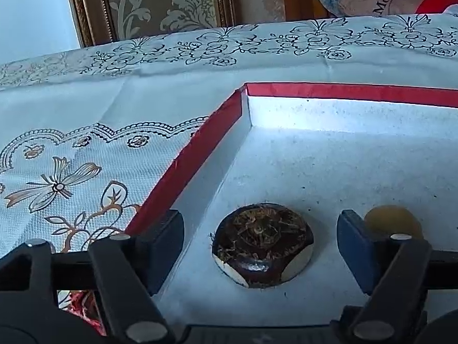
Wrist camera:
Query: Determine the physical width of the dark brown flattened fruit seen at (263, 244). Give it in inches.
Result: 1.7 in.
Query: I'm trying to figure out if the patterned tablecloth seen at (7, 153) or the dark brown flattened fruit seen at (263, 244) is closer to the camera. Which?
Result: The dark brown flattened fruit.
Query: Distance between the small tan round fruit seen at (394, 221) and the patterned tablecloth please
Give it in inches.
Result: 12.4 in.
